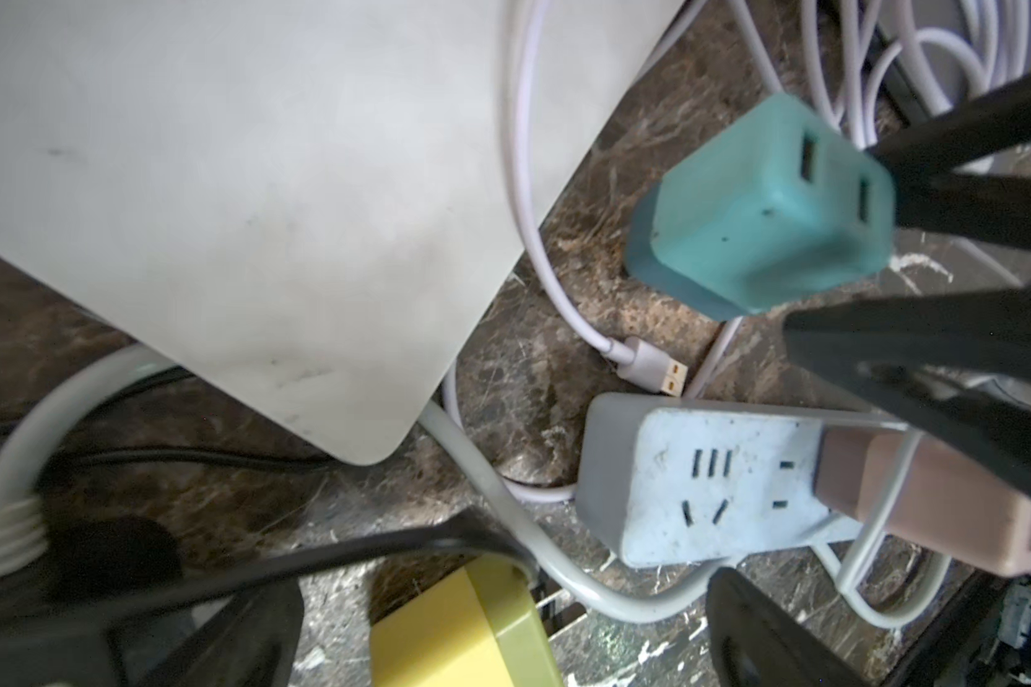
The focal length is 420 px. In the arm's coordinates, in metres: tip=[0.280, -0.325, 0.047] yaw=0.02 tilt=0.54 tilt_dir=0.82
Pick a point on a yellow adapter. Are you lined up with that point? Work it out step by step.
Yellow adapter: pixel (462, 647)
Spot straight below the gripper: (453, 520)
Error right in the picture ≈ -0.005 m, after correcting for the viewing angle (in raw pixels, the point is right of the landing spot)
Error up in the picture ≈ -0.020 m
Picture right, in the arm's axes = (cos(yaw), sin(yaw)) = (cos(0.02), sin(0.02)) = (1.000, 0.020)
Picture up, in the arm's axes = (-sin(yaw), cos(yaw)) = (-0.020, 1.000)
Move = error right × picture right + error up × picture up = -0.005 × (1.000, 0.020) + (-0.020) × (-0.020, 1.000) = (-0.005, -0.020) m
Goal = tip + move = (0.280, -0.325) + (-0.005, -0.020) = (0.275, -0.345) m
Distance to move = √((-0.005)² + (-0.020)²) = 0.021 m
Lined up (within 0.02 m)? 0.021 ≥ 0.02, so no
